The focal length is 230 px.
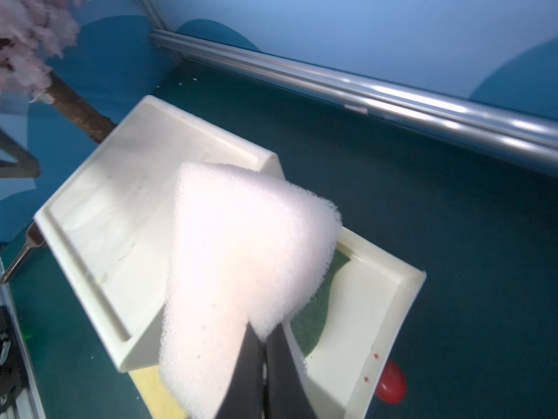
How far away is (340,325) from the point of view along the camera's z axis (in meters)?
0.291

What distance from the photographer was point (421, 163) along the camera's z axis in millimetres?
417

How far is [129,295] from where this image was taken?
186mm

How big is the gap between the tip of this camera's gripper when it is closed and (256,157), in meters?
0.147

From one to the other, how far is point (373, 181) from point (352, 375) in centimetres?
27.6

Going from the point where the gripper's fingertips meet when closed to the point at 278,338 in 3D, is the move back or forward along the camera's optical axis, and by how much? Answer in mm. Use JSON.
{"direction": "back", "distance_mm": 17}

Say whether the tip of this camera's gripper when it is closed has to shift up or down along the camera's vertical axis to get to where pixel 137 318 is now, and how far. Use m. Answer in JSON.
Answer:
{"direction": "down", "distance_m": 0.033}

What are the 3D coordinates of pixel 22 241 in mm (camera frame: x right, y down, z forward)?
(-681, 81, 566)

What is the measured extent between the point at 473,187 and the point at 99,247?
501 millimetres

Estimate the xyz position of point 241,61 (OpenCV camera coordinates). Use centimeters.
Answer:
(-9.0, -32.8, 53.7)

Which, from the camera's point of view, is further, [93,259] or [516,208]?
[516,208]

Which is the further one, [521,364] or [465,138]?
[465,138]

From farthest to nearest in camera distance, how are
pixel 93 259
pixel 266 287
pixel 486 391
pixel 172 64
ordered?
pixel 172 64 > pixel 486 391 > pixel 93 259 > pixel 266 287

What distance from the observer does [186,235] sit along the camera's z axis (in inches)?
4.35

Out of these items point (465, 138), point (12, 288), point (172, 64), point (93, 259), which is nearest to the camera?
point (93, 259)

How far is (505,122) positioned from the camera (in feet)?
1.093

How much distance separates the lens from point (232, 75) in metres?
0.649

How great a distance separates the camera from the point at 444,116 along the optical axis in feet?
1.199

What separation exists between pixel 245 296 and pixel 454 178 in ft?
1.392

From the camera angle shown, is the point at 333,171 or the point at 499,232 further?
the point at 333,171

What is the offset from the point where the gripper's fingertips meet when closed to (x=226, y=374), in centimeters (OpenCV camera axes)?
(-1.5, 1.9, 0.4)

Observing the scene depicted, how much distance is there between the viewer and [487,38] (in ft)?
0.960

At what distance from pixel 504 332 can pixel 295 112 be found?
468mm

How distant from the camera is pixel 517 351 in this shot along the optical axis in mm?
299

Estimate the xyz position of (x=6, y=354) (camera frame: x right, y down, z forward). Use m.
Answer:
(-0.525, 0.260, 0.418)

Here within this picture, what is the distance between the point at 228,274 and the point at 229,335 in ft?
0.076

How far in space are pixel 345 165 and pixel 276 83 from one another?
28.5 cm
